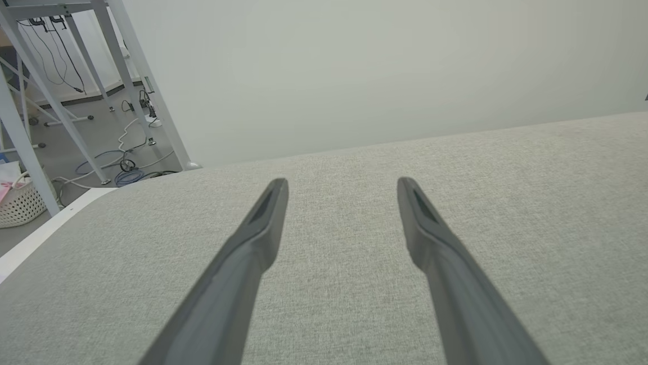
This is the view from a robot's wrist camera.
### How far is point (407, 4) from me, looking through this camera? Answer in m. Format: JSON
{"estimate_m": 0.489}

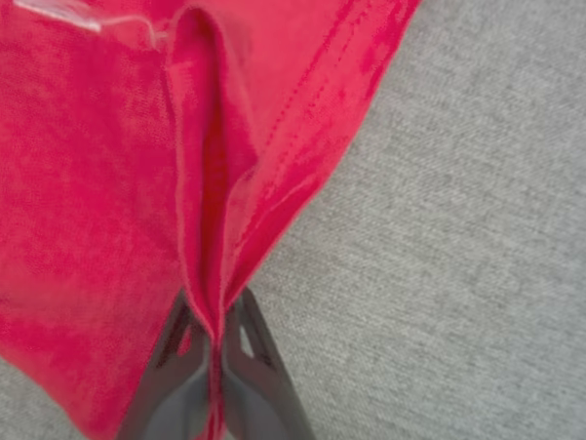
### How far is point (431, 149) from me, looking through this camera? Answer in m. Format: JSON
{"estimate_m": 0.131}

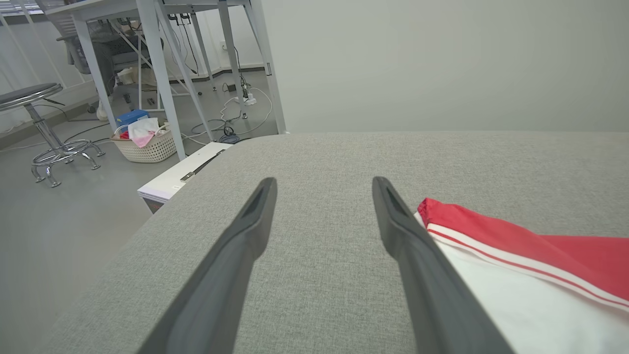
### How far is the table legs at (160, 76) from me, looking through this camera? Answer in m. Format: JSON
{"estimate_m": 0.953}

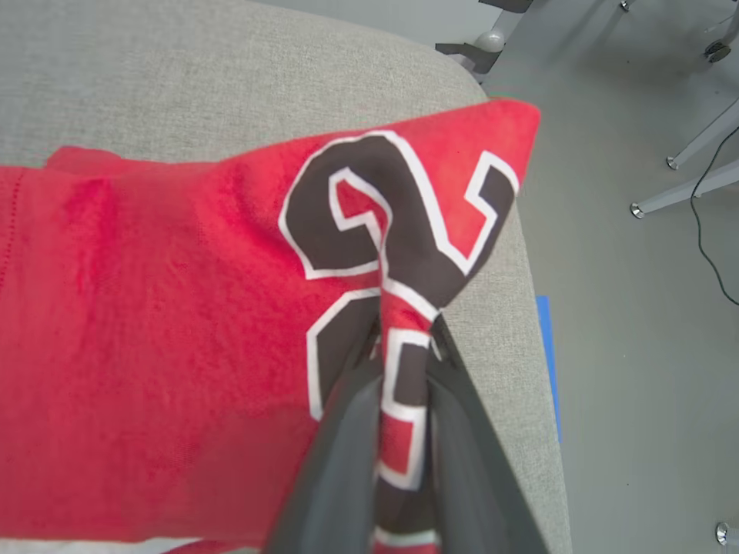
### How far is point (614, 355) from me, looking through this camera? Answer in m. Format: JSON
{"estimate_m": 0.869}

